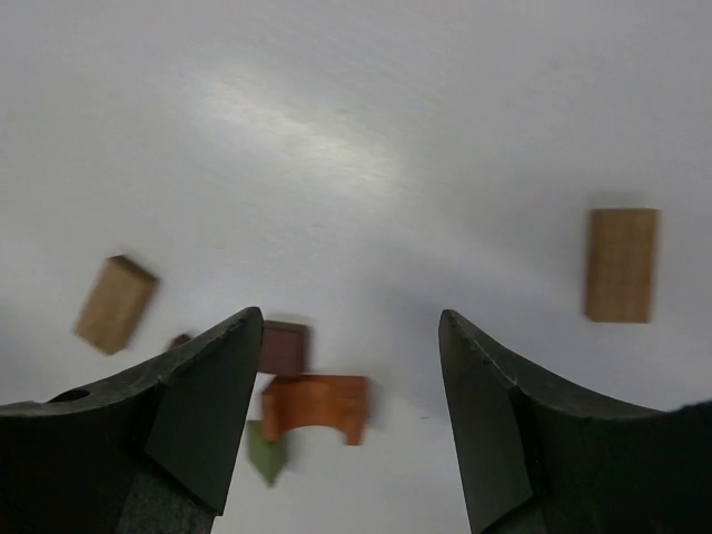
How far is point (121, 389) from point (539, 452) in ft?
0.234

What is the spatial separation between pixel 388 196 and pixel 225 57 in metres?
0.125

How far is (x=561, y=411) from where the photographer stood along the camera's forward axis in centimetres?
6.5

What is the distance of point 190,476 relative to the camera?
0.091 m

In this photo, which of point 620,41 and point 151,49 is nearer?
point 620,41

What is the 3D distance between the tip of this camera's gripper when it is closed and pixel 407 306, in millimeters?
114

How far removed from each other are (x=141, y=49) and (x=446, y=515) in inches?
13.52

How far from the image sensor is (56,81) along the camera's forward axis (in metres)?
0.269

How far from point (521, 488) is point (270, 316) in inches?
8.61

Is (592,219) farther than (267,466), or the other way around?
(267,466)

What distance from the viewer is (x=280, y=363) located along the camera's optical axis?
0.260 metres

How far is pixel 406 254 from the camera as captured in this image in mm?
253

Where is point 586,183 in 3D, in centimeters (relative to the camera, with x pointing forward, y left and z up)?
(23.3, -11.9, 4.3)

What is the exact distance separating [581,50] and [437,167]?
0.093 meters

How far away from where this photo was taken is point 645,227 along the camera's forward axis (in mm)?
217

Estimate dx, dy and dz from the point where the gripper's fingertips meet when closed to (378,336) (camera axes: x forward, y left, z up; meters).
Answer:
(0.115, -0.014, -0.025)

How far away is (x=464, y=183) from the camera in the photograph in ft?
0.795

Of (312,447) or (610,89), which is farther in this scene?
(312,447)

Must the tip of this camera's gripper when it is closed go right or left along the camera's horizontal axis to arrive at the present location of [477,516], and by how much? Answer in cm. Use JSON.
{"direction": "right", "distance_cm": 3.1}

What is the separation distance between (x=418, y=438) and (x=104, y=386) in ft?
0.732

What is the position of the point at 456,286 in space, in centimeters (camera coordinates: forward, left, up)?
(25.2, -5.2, -1.3)

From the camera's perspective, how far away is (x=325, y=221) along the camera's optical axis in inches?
10.14

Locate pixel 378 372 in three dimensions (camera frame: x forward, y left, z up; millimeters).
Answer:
(268, -8, -66)

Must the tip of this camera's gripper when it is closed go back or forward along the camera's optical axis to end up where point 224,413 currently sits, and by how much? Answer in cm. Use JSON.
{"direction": "back", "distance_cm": 3.8}

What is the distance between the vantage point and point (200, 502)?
0.316 feet
